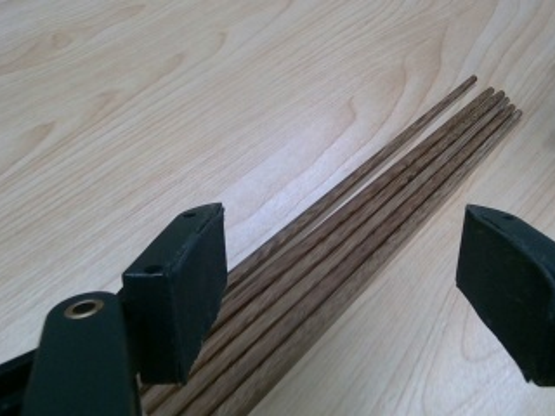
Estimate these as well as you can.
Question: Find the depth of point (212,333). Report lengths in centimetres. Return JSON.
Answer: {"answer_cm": 14.7}

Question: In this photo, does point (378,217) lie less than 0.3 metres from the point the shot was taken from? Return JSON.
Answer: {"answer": true}

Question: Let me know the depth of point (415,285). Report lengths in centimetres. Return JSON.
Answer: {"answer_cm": 16.2}

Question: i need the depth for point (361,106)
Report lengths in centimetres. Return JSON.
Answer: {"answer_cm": 21.7}

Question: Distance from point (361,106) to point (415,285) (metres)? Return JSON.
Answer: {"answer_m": 0.109}

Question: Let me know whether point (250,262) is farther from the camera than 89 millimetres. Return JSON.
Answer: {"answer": true}

